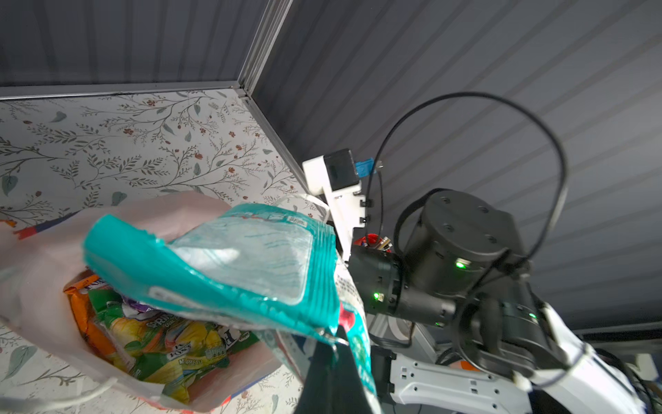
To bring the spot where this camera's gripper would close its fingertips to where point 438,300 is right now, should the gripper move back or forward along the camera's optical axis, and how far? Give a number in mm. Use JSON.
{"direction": "forward", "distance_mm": 114}

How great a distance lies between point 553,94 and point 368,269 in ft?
1.503

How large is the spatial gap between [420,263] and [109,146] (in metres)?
0.567

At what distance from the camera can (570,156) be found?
1.363 ft

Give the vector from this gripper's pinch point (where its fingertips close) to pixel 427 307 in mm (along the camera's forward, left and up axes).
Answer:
(115, -87, -34)

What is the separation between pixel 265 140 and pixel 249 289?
2.163 ft

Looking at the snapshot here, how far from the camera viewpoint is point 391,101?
54.2cm

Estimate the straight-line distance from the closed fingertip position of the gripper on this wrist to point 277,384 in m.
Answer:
0.441

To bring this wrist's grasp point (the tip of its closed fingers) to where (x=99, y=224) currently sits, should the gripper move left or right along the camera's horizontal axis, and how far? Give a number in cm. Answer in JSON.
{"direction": "left", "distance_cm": 7.2}

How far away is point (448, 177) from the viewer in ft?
1.759

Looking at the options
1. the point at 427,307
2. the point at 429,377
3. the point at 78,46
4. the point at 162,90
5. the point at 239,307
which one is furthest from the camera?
the point at 162,90

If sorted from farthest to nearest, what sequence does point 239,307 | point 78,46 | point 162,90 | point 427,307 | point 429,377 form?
point 162,90
point 78,46
point 429,377
point 427,307
point 239,307

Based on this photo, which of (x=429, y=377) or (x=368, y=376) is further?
(x=429, y=377)

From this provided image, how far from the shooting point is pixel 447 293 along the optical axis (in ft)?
0.596

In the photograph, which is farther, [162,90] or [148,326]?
[162,90]

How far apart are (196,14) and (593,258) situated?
944mm

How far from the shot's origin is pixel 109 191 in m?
0.406

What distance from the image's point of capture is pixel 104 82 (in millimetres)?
496

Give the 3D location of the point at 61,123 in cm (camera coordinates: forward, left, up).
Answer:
(40.4, 47.2, 13.8)

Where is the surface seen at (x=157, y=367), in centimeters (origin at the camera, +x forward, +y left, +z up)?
(28.5, 21.5, -18.4)

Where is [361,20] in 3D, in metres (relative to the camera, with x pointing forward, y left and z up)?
(0.513, -0.066, 0.387)

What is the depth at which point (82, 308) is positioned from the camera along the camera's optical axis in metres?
0.283

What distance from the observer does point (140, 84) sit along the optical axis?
0.527 metres

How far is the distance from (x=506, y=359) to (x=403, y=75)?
1.649 feet

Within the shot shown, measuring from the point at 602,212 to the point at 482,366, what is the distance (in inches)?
17.65

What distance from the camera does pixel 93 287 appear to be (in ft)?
0.957

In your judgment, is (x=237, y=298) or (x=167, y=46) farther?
(x=167, y=46)
